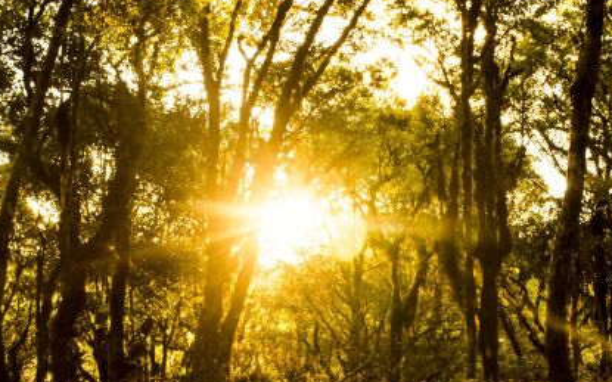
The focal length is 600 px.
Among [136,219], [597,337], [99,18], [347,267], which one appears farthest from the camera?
[347,267]

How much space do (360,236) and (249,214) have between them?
1643 cm

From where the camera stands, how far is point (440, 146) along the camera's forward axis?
2492 centimetres

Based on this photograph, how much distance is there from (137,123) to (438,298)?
16871 mm

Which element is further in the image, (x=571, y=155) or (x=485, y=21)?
(x=485, y=21)

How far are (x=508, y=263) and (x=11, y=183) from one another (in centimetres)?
2025

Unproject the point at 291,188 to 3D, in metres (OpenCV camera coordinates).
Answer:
(-0.66, -0.12, 27.17)

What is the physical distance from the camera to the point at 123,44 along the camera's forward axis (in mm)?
14063

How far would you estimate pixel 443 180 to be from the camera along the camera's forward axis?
79.9 ft

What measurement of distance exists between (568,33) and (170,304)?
54.7 feet

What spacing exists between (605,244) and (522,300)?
926 cm

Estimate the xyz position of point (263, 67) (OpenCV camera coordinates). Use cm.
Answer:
(-99, -286, 1411)

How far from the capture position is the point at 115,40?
44.0 feet

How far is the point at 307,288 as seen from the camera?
103 feet

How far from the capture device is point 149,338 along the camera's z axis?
20.0 meters

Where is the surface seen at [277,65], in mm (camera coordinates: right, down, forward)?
(-860, -3853, 18767)

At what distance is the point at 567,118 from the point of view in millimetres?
22269

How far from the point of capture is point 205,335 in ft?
38.3

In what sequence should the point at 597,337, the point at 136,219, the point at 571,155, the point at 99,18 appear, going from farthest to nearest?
the point at 136,219 > the point at 597,337 > the point at 99,18 > the point at 571,155

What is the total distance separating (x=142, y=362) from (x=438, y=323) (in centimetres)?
1678

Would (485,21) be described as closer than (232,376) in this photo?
No

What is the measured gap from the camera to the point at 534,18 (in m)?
16.8
